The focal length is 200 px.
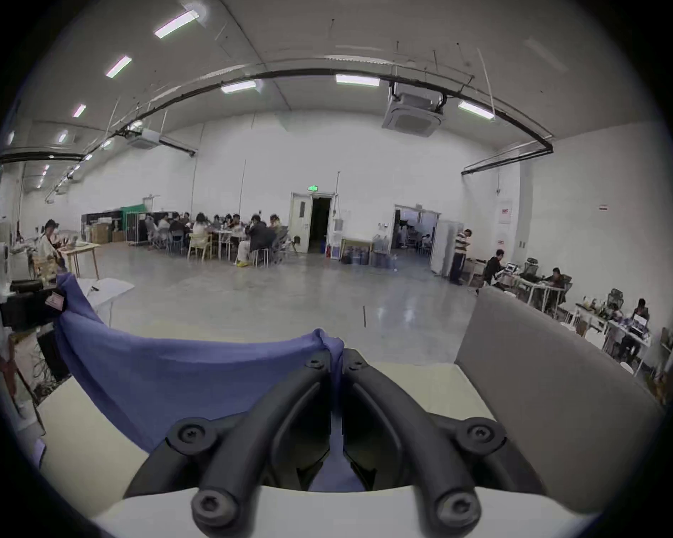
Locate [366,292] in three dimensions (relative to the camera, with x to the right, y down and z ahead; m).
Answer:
(0.573, 0.438, 3.794)

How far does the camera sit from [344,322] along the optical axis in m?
2.50

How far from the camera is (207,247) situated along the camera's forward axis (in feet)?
15.48

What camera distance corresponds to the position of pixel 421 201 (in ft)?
21.14

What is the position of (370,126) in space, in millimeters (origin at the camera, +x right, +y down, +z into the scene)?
(1205, -5005, 5918)

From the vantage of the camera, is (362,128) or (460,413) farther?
(362,128)

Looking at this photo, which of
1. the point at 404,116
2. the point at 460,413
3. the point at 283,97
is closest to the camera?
the point at 460,413

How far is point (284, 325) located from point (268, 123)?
7394 millimetres

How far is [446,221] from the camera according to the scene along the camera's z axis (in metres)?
5.76

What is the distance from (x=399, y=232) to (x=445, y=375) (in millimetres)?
6823

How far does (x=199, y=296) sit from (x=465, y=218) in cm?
817.9

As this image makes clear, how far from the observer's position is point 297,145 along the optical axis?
20.322 feet

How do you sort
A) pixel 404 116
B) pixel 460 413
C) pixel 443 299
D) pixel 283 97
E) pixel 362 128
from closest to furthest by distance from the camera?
pixel 460 413, pixel 404 116, pixel 443 299, pixel 283 97, pixel 362 128

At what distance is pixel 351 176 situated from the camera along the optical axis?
639.3 cm

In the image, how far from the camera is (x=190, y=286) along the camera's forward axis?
279.3 centimetres

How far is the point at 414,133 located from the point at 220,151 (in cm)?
704.8

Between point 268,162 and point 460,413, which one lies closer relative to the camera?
point 460,413

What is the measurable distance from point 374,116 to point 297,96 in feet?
9.09

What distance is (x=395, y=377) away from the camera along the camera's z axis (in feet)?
2.93

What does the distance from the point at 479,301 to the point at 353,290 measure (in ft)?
9.73

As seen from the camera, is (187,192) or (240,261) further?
(187,192)

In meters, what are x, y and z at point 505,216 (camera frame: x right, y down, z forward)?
(6.211, -1.928, 5.629)

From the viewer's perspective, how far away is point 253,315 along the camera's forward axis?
2.31m
